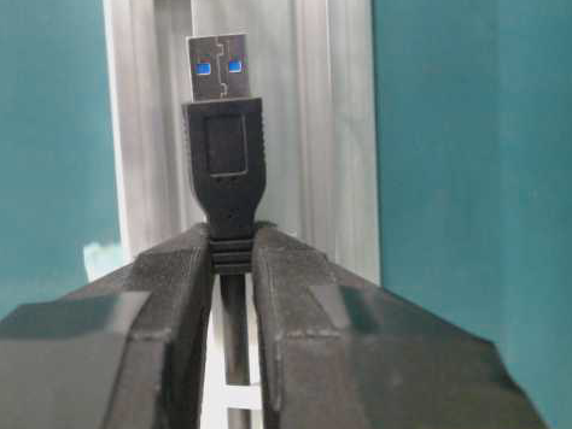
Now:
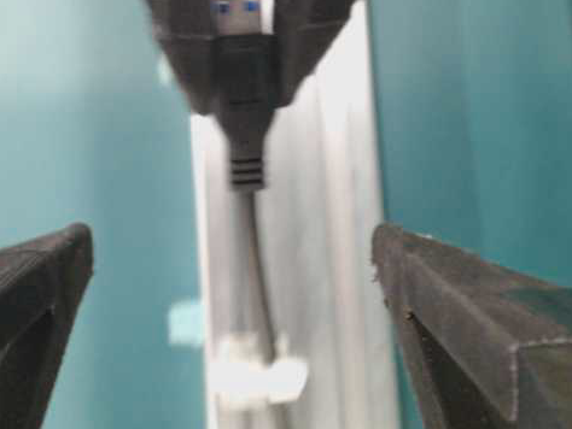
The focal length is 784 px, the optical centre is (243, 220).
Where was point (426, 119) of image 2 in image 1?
out of view
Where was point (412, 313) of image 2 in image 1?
on the gripper
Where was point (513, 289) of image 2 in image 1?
on the gripper
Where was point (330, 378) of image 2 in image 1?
out of view
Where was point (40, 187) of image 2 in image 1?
out of view
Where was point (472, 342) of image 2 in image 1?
on the gripper
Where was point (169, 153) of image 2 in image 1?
out of view
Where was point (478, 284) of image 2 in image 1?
on the gripper
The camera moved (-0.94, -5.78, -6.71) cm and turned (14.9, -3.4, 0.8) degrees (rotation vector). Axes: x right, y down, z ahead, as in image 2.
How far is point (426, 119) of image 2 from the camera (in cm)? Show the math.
In image 1: out of view, so can't triangulate
Estimated depth ≈ 29.2 cm
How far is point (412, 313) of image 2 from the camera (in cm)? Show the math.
In image 1: it moves with the camera, so can't triangulate
Estimated depth ≈ 13.2 cm
